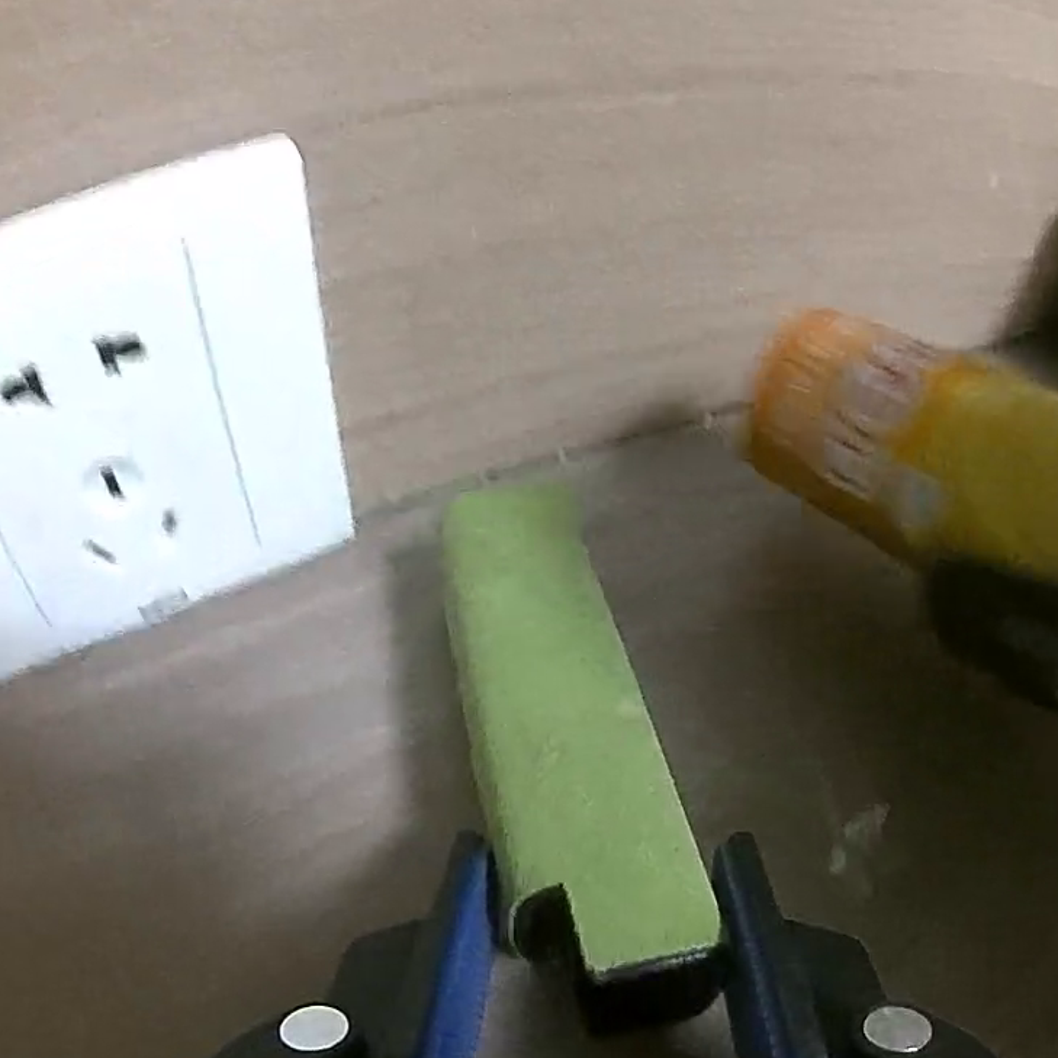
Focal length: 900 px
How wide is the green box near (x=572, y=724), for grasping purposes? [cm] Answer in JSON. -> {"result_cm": 2.6}
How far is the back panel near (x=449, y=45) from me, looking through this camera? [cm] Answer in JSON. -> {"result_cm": 11.6}
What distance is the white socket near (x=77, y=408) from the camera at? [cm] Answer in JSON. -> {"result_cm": 12.2}
